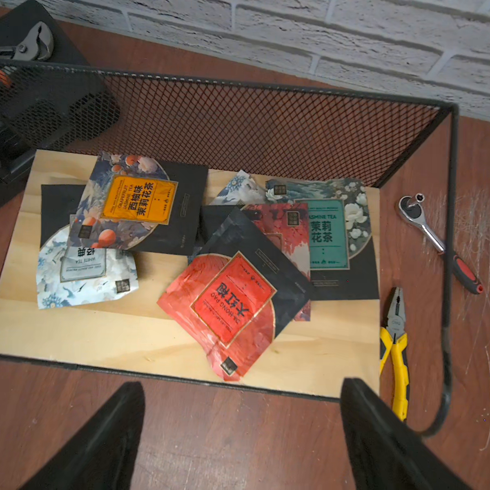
Q: gripper pushed 7 centimeters where it points... still short of the red sachet at x=226, y=306?
A: yes
Q: gripper pushed 20 centimeters where it points... still short of the tea bags at x=137, y=203?
A: no
Q: Should you shift left or right to be lined up with the tea bags at x=137, y=203? Reply in plain English.
A: With respect to the fingers, the tea bags at x=137, y=203 is located on the left.
